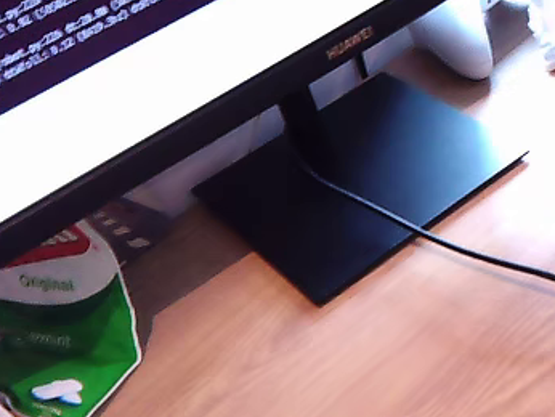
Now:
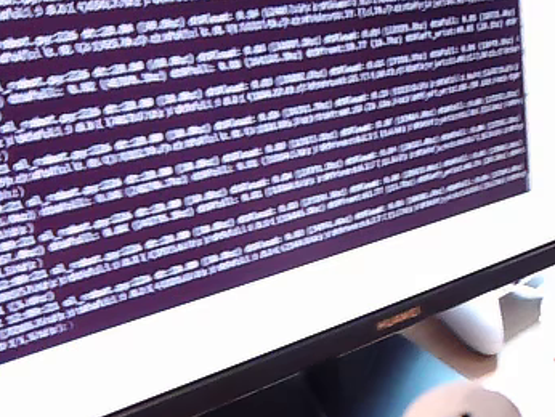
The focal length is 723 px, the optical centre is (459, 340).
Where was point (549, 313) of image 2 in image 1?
[534, 17]
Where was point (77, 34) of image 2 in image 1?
out of view
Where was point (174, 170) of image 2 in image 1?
out of view
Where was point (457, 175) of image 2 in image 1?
out of view
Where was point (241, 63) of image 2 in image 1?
out of view
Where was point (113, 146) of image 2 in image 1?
out of view
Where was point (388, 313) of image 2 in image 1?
[336, 38]
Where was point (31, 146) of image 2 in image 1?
out of view
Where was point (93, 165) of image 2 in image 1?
out of view
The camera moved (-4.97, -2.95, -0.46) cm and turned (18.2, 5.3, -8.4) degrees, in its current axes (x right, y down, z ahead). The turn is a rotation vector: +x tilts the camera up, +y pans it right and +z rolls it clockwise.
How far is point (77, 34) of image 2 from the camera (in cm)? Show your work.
Same point in image 1: out of view, so can't triangulate
Estimated depth ≈ 29.3 cm
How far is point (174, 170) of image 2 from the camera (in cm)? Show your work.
Same point in image 1: out of view, so can't triangulate
Estimated depth ≈ 33.4 cm
